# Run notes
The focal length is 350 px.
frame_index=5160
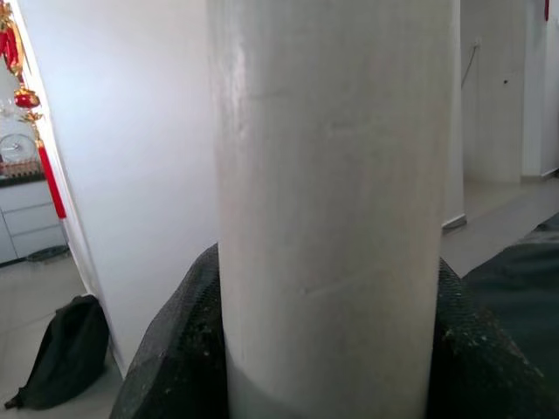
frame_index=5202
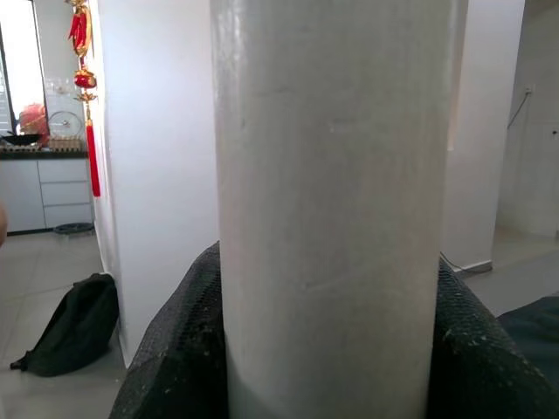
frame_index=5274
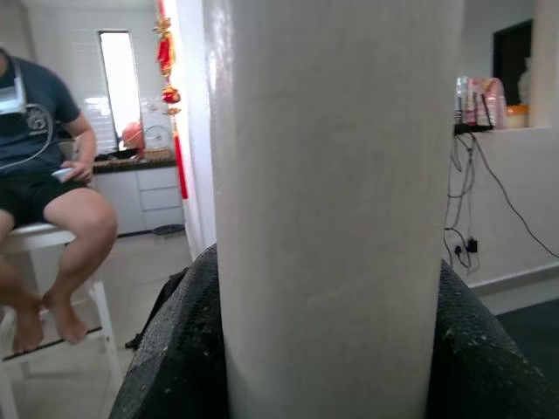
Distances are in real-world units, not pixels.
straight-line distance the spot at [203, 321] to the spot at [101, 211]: 1.173 m
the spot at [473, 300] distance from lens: 0.066 m
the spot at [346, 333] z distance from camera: 0.053 m
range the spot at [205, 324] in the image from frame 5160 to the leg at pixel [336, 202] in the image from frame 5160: 0.031 m
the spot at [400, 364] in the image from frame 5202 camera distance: 0.055 m
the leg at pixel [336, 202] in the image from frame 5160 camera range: 0.054 m
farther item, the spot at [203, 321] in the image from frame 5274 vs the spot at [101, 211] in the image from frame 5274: The spot at [101, 211] in the image from frame 5274
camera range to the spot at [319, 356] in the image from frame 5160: 0.053 m
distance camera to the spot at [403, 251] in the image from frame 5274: 0.054 m
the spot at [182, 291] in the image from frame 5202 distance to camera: 0.069 m
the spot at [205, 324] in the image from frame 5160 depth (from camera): 0.061 m
